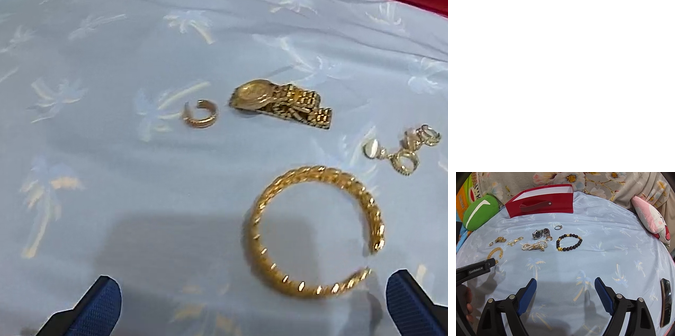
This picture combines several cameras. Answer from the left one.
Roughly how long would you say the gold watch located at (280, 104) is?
5 centimetres

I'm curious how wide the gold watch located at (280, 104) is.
2 centimetres

